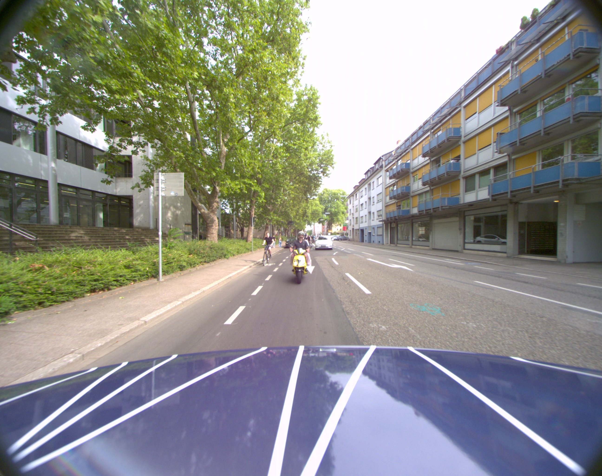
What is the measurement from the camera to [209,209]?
506 inches

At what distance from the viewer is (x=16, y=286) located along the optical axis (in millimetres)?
3782

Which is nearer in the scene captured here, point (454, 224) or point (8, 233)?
point (8, 233)

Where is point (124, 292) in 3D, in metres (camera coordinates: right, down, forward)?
(-4.83, 1.41, 5.75)

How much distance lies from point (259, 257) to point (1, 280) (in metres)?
13.0

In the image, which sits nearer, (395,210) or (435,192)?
(435,192)

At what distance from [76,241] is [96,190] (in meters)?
9.82

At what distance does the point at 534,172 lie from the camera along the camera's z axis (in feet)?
33.7

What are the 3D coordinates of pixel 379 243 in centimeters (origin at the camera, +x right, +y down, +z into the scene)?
(1301, 58, 3553)

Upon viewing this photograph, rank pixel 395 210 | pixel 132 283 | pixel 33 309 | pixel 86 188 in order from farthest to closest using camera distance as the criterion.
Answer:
pixel 395 210, pixel 86 188, pixel 132 283, pixel 33 309

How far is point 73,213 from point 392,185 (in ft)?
120

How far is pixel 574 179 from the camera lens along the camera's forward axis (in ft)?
29.3

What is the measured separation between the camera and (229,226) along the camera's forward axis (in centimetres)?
5696

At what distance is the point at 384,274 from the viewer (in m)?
8.64

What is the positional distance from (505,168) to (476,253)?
19.4 feet

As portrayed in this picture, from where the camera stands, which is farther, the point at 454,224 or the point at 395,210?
the point at 395,210

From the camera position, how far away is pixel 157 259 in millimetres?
6715

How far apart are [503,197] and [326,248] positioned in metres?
16.7

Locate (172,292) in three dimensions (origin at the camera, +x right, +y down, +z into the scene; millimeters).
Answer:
(-3785, 1518, 6157)

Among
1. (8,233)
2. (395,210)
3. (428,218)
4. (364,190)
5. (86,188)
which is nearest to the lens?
(8,233)

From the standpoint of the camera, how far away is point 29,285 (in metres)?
4.00

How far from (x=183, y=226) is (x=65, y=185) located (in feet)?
28.9

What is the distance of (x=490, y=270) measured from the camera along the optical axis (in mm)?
9887
